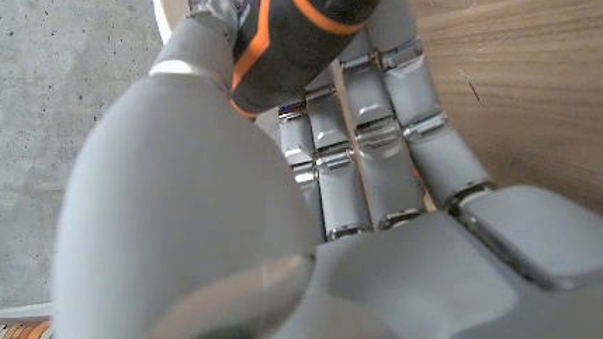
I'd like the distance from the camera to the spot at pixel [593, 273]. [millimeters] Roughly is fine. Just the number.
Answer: 54
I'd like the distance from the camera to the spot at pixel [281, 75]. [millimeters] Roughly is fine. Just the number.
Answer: 104
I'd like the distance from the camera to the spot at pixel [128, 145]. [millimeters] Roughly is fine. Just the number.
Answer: 49
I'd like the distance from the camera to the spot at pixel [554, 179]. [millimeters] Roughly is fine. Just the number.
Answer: 214
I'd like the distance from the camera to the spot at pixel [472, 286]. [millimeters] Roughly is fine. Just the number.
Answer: 57
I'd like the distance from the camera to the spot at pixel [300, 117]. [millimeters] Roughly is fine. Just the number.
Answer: 133
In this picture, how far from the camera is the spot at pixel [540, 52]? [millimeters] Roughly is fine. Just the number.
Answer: 219
